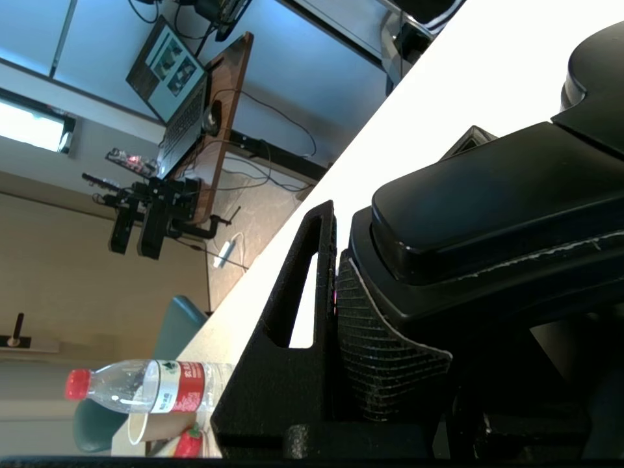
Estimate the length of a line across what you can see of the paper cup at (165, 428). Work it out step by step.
Actual size ~ 9.3 cm
Opposite edges: (127, 429), (187, 428)
Size in the image = sqrt((187 - 127)**2 + (429 - 428)**2) = 60 px
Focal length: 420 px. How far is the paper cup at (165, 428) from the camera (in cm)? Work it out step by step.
Depth = focal length * actual size / size in the image = 420 * 9.3 / 60 = 65.1 cm
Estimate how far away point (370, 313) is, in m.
0.073
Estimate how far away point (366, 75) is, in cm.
176.4
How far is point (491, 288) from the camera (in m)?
0.064
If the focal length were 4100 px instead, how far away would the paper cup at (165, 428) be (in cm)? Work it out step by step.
Depth = focal length * actual size / size in the image = 4100 * 9.3 / 60 = 635.5 cm
